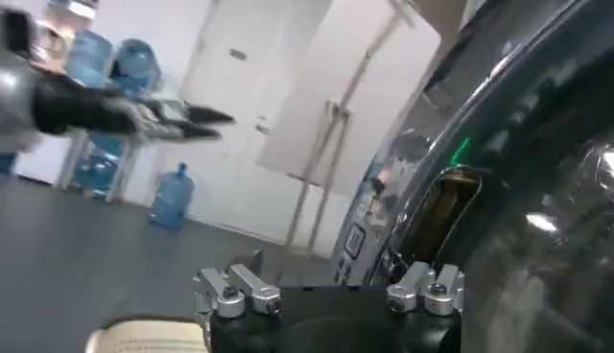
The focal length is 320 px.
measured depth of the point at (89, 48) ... 125 centimeters
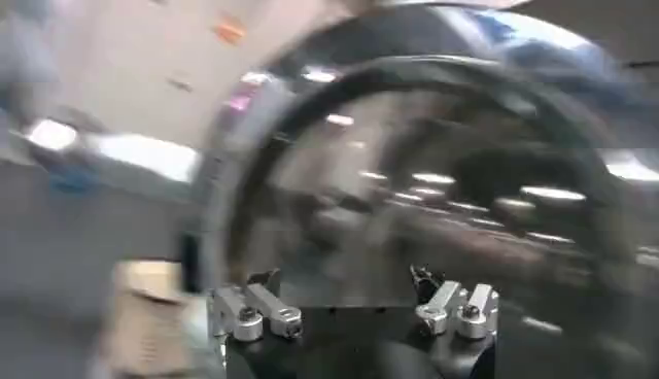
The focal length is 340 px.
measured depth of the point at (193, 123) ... 173 centimeters
